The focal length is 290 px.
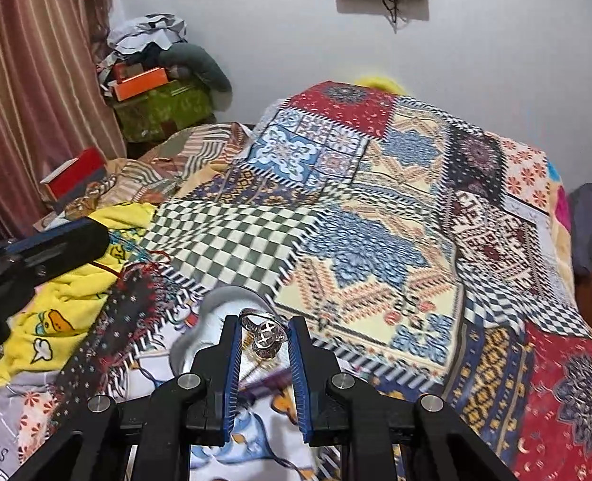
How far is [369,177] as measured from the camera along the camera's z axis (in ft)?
1.74

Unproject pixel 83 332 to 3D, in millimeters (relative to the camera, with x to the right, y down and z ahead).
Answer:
(-343, 150, 368)

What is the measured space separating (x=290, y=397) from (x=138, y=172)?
2.868 feet

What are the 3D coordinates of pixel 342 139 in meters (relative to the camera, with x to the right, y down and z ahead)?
(0.104, -0.217, 0.598)

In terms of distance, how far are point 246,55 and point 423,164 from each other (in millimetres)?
1297

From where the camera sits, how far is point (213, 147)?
39.25 inches

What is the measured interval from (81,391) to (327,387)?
30.5 centimetres

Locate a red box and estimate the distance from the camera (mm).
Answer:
[75, 175], 923 mm

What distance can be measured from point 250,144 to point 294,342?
536 millimetres

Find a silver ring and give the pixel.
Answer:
(266, 335)

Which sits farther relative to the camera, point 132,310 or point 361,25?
point 361,25

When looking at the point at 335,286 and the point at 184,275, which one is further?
the point at 184,275

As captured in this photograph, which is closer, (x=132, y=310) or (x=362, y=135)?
(x=132, y=310)

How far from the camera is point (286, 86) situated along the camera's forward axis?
143.0 centimetres

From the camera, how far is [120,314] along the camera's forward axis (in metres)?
0.28

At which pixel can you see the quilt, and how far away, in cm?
[388, 225], 36.2 cm

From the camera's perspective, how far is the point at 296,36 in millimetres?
1202

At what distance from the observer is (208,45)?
1.39 meters

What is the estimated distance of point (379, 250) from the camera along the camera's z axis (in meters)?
0.29

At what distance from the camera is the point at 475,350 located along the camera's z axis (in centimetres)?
20.1
